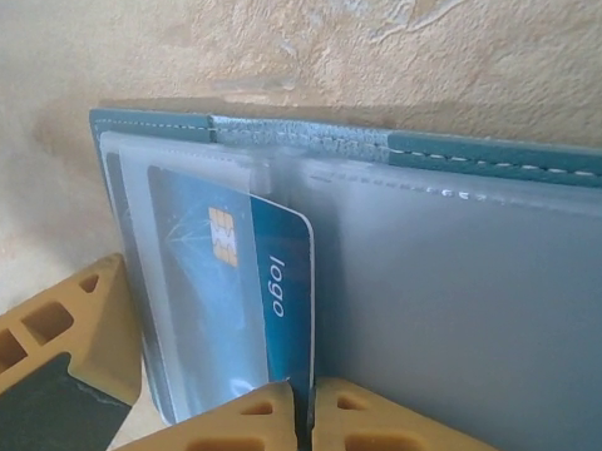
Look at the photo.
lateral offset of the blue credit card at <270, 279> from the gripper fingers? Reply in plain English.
The left-right offset of the blue credit card at <270, 279> with respect to the end effector is 0.7 centimetres left.
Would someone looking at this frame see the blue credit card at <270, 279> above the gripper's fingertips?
Yes.
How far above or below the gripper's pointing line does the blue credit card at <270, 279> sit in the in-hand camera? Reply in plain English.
The TCP, moving up or down in the tool frame to center on the blue credit card at <270, 279>, needs to go 2.2 centimetres up.
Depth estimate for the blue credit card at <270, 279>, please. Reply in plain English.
By my estimate, the blue credit card at <270, 279> is 9.2 centimetres from the camera.
